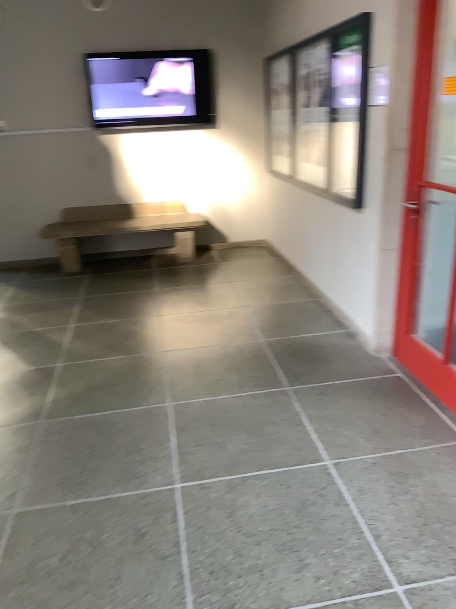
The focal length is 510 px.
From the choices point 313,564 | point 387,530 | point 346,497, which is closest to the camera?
point 313,564

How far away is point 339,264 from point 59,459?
7.64 ft

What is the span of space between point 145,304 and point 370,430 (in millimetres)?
2398

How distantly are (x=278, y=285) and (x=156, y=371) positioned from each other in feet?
5.82

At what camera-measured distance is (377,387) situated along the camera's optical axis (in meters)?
2.90

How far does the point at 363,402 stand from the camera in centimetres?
277

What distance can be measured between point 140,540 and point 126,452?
0.57m

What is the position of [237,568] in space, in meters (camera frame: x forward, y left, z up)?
(1.80, -0.03, -0.94)

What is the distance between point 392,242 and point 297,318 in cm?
115

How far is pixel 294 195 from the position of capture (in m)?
4.68

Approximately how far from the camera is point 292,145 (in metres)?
4.53

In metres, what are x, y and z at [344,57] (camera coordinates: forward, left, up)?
(3.26, -0.74, 1.57)

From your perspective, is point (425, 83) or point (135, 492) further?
point (425, 83)

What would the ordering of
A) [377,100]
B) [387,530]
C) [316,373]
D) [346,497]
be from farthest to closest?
[316,373], [377,100], [346,497], [387,530]

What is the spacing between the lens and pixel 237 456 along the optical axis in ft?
7.81

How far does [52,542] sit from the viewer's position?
195 centimetres

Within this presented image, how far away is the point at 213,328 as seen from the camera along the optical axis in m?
3.80

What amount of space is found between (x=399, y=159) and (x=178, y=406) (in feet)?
5.90

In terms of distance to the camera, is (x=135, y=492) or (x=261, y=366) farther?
(x=261, y=366)

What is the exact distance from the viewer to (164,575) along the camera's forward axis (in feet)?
5.86

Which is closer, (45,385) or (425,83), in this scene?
(425,83)

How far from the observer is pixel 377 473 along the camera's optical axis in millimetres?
2221

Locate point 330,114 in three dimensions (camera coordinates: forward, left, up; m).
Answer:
(3.56, -0.71, 1.32)
